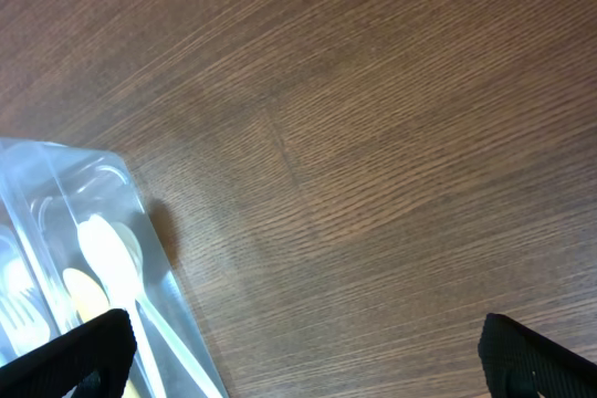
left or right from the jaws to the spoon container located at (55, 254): left
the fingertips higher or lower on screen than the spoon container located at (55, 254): lower
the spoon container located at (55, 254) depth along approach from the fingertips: 0.177 metres
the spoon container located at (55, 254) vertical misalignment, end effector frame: down 0.096 metres
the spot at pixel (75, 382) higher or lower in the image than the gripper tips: lower
